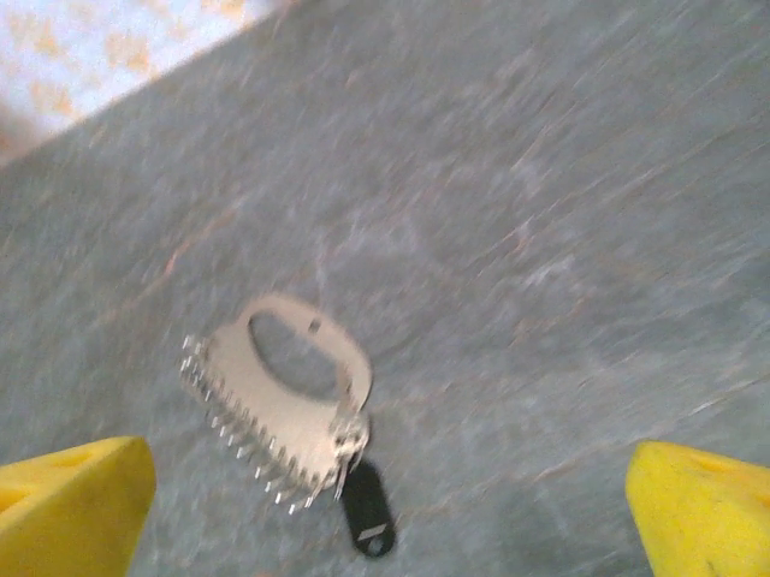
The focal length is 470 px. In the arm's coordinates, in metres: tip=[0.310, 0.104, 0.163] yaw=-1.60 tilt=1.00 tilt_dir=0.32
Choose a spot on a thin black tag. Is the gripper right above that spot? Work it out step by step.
Thin black tag: at (365, 501)
Going straight down, the gripper lands at: (542, 491)
Offset right in the image ≈ -0.089 m
Offset up in the image ≈ -0.004 m
Image right, in the arm's axes = (cos(yaw), sin(yaw)) = (cos(-1.60), sin(-1.60)) = (-0.029, -1.000)
Image up, in the arm's axes = (-sin(yaw), cos(yaw)) = (1.000, -0.029)
Move = offset right × image right + offset up × image up = -0.089 × (-0.029, -1.000) + (-0.004) × (1.000, -0.029) = (-0.001, 0.089) m
Target = tip + move = (0.310, 0.104) + (-0.001, 0.089) = (0.309, 0.193) m
Distance to move = √((-0.001)² + 0.089²) = 0.089 m
Lined up (within 0.02 m)? 0.089 ≥ 0.02, so no
